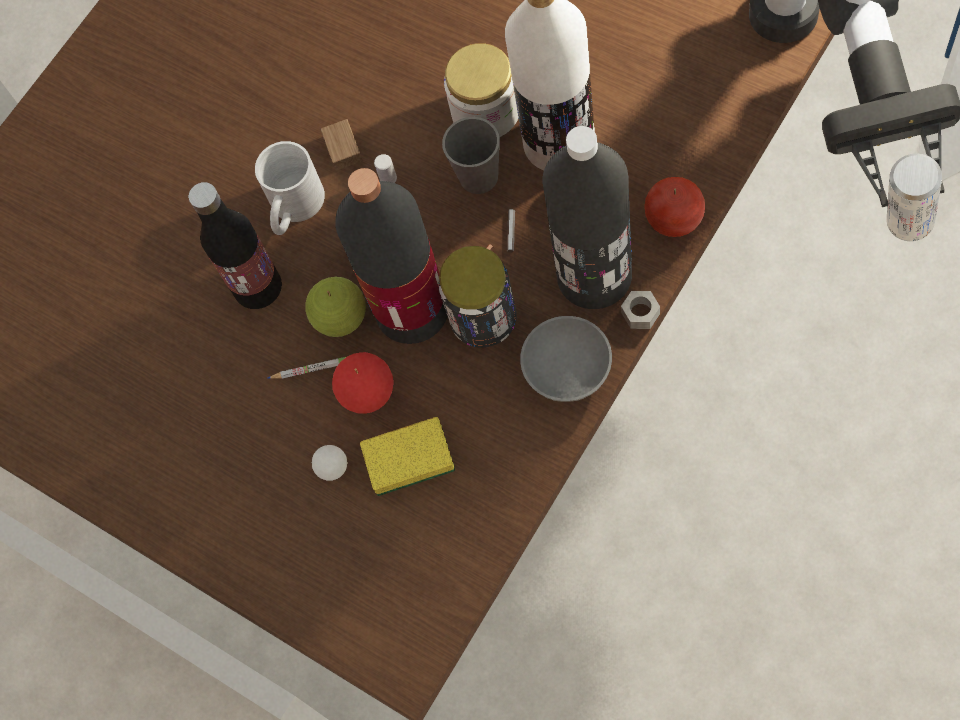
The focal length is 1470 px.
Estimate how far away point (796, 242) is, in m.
2.708
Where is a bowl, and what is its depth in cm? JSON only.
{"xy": [566, 358], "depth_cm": 168.3}
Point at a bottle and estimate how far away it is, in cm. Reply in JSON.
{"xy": [589, 220], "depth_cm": 150.0}
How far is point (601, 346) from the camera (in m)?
1.667
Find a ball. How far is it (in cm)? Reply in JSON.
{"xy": [329, 462], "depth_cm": 163.1}
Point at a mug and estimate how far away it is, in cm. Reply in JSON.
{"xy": [287, 174], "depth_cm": 181.0}
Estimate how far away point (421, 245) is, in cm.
154.2
